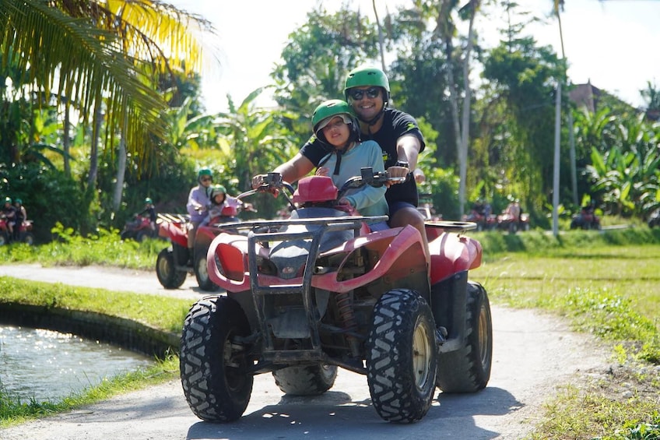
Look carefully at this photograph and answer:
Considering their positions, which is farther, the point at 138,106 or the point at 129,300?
the point at 129,300

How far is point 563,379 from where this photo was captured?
678 centimetres

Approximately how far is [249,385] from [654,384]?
2851mm

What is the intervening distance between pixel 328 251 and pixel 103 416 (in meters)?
2.02

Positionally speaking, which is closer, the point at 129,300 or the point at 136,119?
the point at 136,119

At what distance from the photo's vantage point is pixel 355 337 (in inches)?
211

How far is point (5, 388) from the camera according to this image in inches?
336

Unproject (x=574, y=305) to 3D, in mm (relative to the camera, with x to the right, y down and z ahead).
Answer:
(2920, 1021, 11156)

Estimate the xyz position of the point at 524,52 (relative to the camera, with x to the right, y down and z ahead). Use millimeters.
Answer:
(10458, -9012, 50375)

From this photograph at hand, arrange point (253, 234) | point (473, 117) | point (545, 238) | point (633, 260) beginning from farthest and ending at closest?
point (473, 117)
point (545, 238)
point (633, 260)
point (253, 234)

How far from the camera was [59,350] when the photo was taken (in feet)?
36.8

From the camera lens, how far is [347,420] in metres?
5.62

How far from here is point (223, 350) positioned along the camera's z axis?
541cm

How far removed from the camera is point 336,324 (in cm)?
551

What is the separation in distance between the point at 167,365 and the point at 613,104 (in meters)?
58.8

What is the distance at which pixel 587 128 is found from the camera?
4759 centimetres

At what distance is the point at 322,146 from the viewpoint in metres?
6.48

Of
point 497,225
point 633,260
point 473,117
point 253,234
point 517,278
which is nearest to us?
point 253,234

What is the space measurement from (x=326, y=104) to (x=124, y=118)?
4067 millimetres

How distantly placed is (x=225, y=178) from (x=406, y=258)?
26.5m

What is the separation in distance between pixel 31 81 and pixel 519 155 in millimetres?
38320

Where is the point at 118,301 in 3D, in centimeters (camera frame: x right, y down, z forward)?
(-292, 113, 1295)

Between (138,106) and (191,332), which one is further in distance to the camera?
(138,106)
